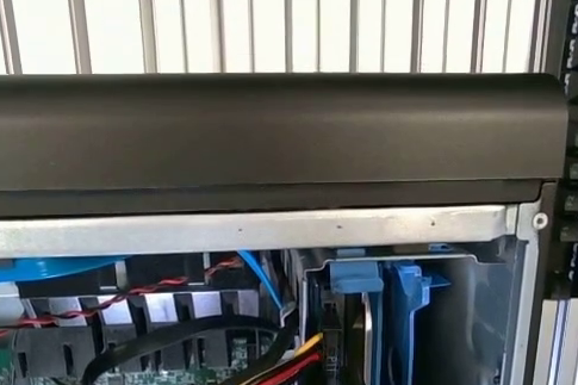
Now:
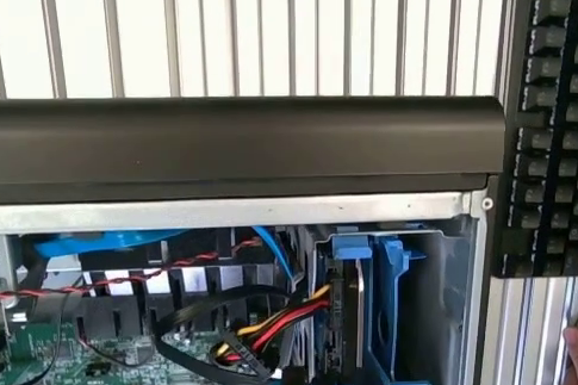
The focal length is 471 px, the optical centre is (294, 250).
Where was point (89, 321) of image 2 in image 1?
[34, 356]
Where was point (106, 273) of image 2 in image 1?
[50, 301]
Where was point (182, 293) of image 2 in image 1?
[148, 324]
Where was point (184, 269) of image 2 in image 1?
[147, 296]
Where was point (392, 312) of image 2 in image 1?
[407, 354]
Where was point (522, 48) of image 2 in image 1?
[563, 26]
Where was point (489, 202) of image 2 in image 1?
[542, 218]
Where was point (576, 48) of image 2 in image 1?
out of view
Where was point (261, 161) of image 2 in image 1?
[227, 162]
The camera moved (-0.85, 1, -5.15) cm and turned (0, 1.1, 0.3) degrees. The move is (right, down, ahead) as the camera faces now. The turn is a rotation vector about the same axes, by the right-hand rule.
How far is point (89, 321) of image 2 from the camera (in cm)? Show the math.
Same point in image 1: (34, 356)
Lens distortion: small
Without the rotation = (34, 356) rotated by (0, -1.1, -0.3) degrees = (23, 359)
Disparity in x = 23 - 89 = -66 px
Pixels from centre = 23 - 294 = -271 px
Depth = (focal length * move right - pixels from centre * move ahead) / disparity = (471 * (-0.85) - (-271) * (-5.15)) / (-66) = (-400.35 - 1395.65) / (-66) = -1796 / (-66) = 27.2 cm
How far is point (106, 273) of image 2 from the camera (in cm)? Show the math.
Same point in image 1: (50, 301)
Lens distortion: small
Without the rotation = (50, 301) rotated by (0, -1.1, -0.3) degrees = (39, 303)
Disparity in x = 39 - 106 = -67 px
Pixels from centre = 39 - 294 = -255 px
Depth = (focal length * move right - pixels from centre * move ahead) / disparity = (471 * (-0.85) - (-255) * (-5.15)) / (-67) = (-400.35 - 1313.25) / (-67) = -1713.6 / (-67) = 25.6 cm
